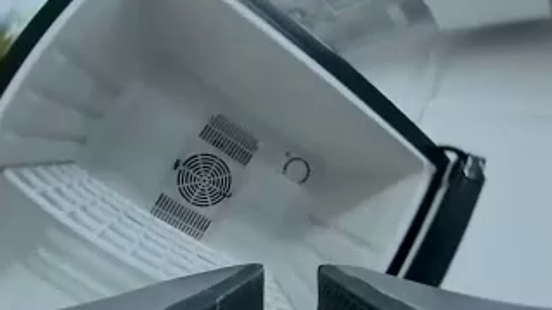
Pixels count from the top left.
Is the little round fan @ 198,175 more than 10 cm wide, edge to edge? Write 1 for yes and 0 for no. 0
